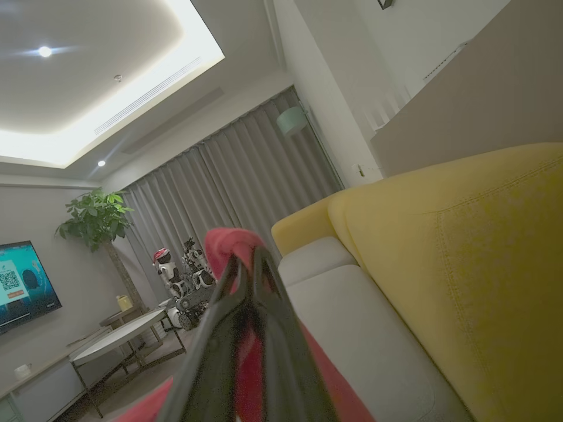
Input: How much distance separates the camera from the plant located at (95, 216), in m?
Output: Looks like 3.14 m.
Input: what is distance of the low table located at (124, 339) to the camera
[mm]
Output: Roughly 1871 mm.
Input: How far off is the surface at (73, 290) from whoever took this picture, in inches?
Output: Looks like 105 in.
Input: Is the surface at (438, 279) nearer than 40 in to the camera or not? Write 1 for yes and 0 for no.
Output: 1
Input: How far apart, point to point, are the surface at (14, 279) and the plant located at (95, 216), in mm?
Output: Best guess: 1118 mm.
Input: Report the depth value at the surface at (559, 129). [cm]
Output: That's 52 cm.
